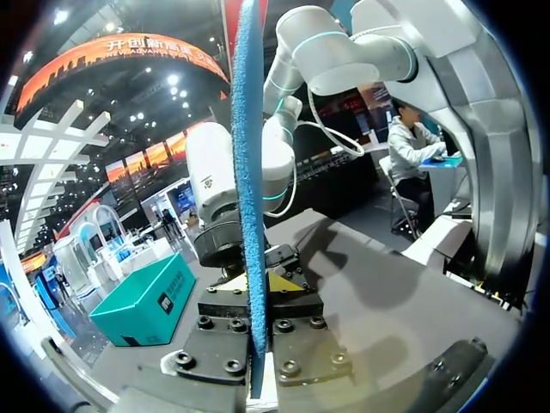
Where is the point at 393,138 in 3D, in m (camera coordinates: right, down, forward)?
(0.920, -0.483, 1.035)

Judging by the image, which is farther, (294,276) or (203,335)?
(294,276)

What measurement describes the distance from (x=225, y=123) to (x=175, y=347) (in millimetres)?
2315

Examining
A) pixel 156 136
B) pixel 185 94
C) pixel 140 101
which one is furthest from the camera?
pixel 156 136

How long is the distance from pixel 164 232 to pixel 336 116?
571.9 cm

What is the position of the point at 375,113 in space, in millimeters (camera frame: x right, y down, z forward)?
(3122, -2643, 4069)

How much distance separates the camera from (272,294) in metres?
0.09

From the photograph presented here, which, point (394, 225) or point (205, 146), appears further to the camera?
point (394, 225)

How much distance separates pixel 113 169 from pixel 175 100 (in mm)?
3579

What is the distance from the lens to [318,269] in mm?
440

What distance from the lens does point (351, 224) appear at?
209.7cm

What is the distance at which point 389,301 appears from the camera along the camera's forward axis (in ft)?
0.77

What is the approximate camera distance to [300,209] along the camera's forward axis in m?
2.35

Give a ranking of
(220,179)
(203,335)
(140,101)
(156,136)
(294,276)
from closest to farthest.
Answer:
(203,335) → (294,276) → (220,179) → (140,101) → (156,136)

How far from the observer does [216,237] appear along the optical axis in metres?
0.18

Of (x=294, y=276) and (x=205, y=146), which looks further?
(x=205, y=146)

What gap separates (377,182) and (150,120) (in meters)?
7.00

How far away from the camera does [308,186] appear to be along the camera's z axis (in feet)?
7.59

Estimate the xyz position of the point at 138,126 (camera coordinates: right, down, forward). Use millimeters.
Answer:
(-4733, -2872, 5008)

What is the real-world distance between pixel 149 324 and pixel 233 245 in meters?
0.39

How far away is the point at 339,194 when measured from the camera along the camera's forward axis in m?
2.40

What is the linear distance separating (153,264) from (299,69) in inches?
32.82

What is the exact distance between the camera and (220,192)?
0.800 ft
